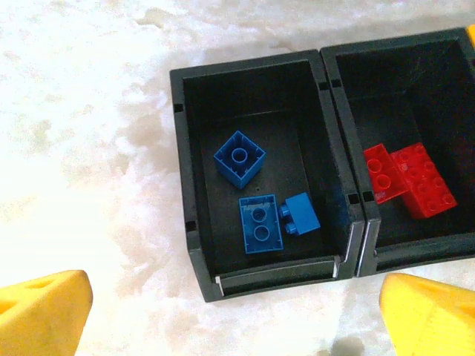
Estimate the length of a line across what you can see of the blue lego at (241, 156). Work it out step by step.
Actual span ~ 3.9 cm
Endpoints: (224, 175), (254, 143)
Span in the image = sqrt((254 - 224)**2 + (175 - 143)**2) = 44 px
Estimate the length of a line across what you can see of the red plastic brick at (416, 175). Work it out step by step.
Actual span ~ 6.4 cm
Endpoints: (403, 148), (436, 214)
Span in the image = sqrt((436 - 403)**2 + (214 - 148)**2) = 74 px
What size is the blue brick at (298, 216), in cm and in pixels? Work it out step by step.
Actual span ~ 3.1 cm
Endpoints: (290, 197), (305, 232)
Span in the image = sqrt((305 - 290)**2 + (232 - 197)**2) = 38 px
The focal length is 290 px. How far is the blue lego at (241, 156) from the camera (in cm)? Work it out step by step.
Depth = focal length * actual span / span in the image = 290 * 3.9 / 44 = 25.7 cm
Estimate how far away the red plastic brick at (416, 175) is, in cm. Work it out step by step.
Depth = focal length * actual span / span in the image = 290 * 6.4 / 74 = 25.1 cm
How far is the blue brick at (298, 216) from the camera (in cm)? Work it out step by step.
Depth = focal length * actual span / span in the image = 290 * 3.1 / 38 = 23.7 cm
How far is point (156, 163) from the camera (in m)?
0.29
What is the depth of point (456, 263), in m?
0.26
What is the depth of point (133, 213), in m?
0.28
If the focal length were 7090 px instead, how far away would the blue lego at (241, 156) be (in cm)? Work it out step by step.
Depth = focal length * actual span / span in the image = 7090 * 3.9 / 44 = 628.4 cm
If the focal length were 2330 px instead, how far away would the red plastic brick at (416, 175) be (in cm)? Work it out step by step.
Depth = focal length * actual span / span in the image = 2330 * 6.4 / 74 = 201.5 cm
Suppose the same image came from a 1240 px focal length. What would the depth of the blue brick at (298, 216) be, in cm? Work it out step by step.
Depth = focal length * actual span / span in the image = 1240 * 3.1 / 38 = 101.2 cm
